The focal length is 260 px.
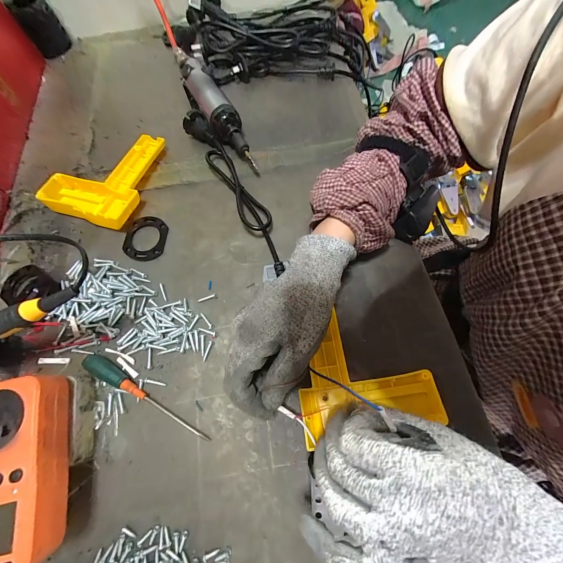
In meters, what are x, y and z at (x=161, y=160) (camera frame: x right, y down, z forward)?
(-0.169, -0.170, 0.363)

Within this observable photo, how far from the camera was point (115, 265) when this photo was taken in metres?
0.303

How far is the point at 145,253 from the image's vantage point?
0.307 metres

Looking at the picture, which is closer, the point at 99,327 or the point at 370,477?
the point at 370,477

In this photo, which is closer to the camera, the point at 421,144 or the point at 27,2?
the point at 421,144

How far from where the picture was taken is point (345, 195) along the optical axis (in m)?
0.228

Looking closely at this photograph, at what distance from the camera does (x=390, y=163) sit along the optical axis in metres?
0.251

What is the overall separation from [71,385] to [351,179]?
0.319m

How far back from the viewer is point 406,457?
14.1cm

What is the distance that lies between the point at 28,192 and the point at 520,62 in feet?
1.790

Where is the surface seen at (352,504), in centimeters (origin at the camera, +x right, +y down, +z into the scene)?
(4.2, 13.3, 15.1)

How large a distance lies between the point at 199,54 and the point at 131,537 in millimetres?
628

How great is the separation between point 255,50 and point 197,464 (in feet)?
1.816

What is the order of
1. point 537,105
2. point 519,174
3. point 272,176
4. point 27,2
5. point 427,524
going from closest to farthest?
1. point 427,524
2. point 537,105
3. point 519,174
4. point 272,176
5. point 27,2

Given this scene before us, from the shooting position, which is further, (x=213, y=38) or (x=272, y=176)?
(x=213, y=38)

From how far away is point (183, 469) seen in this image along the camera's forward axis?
23.0cm

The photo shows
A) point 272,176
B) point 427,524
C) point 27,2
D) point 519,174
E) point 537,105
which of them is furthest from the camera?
point 27,2

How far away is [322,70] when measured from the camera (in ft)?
1.306

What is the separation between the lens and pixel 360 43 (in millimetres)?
468

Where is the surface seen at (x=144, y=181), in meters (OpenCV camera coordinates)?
(-0.186, -0.135, 0.348)

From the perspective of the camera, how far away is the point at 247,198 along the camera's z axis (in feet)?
1.060

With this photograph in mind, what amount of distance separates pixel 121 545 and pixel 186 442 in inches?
3.44

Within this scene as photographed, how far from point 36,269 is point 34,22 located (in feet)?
1.479
